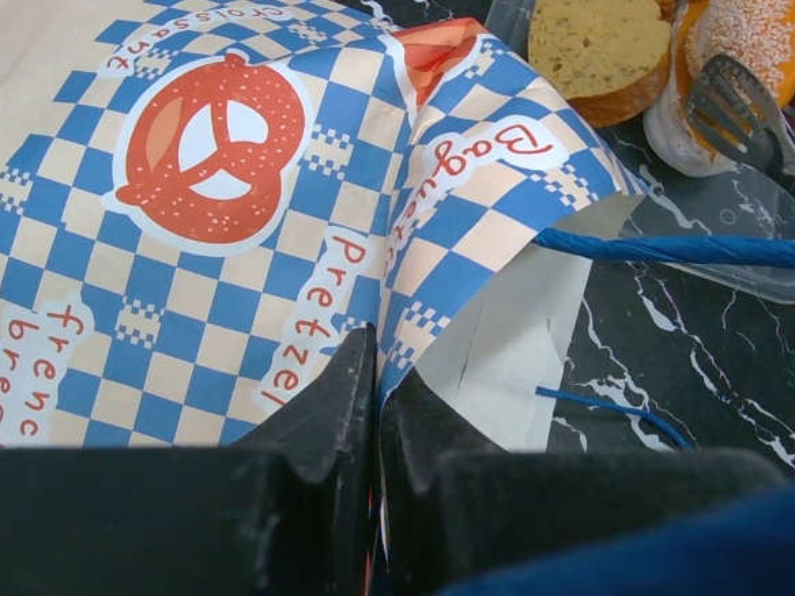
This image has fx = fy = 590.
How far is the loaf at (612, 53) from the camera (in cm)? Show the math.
True span ≈ 8.8 cm
Opposite edges: (528, 47), (669, 58)
Span in pixels = √((669 − 528)² + (58 − 47)²) = 141 px
Depth = focal length × true span ÷ span in pixels = 590 × 8.8 ÷ 141 = 36.8 cm
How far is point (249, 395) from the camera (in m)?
0.18
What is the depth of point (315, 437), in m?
0.08
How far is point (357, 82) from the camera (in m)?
0.19
